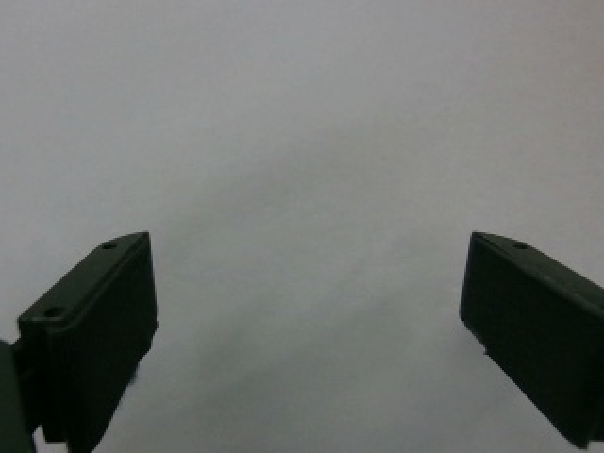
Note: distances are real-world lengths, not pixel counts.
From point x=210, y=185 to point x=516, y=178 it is 11.1 cm.
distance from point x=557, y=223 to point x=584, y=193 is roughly 1.6 cm
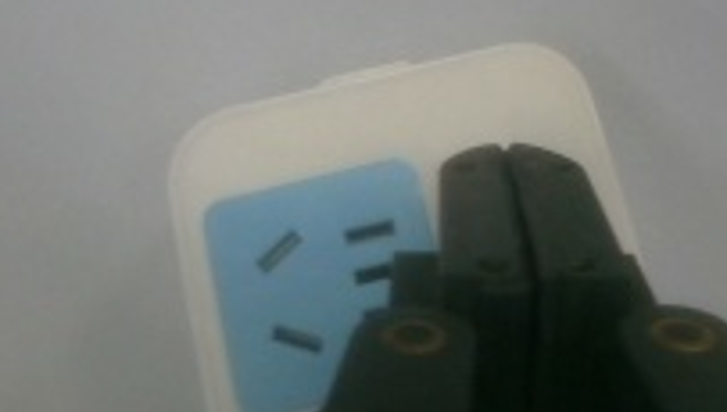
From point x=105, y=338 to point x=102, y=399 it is 1.1 cm.
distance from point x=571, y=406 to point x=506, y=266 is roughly 1.6 cm
